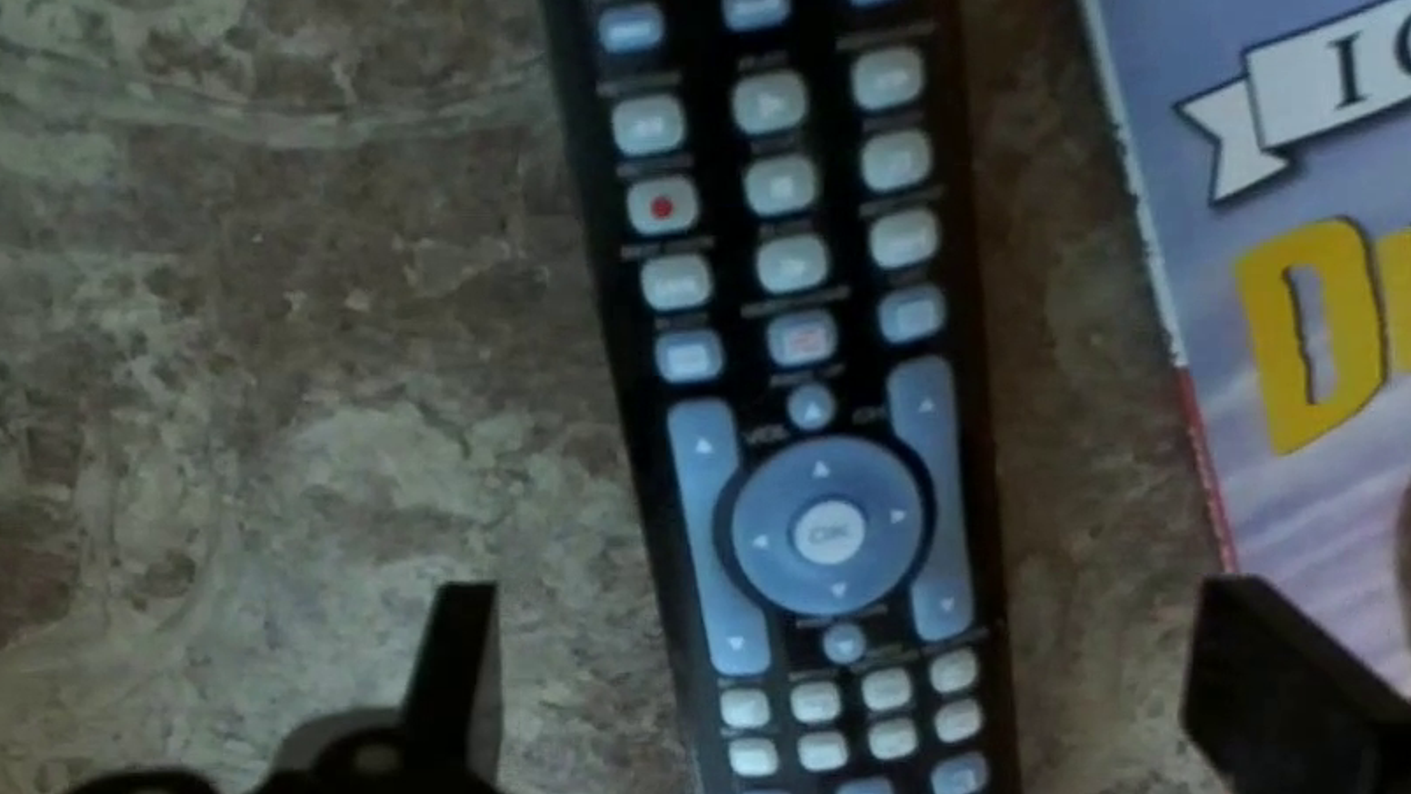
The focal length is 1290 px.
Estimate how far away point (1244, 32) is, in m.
0.17
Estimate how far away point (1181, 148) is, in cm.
17.2
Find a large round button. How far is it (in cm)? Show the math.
Location: (824, 522)
Endpoints: (742, 569), (916, 482)
Size in the image = √((916 − 742)² + (569 − 482)²) = 195 px
Actual size ≈ 2.5 cm
Depth = focal length × actual size ÷ size in the image = 1290 × 2.5 ÷ 195 = 16.5 cm
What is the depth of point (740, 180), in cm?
14.9
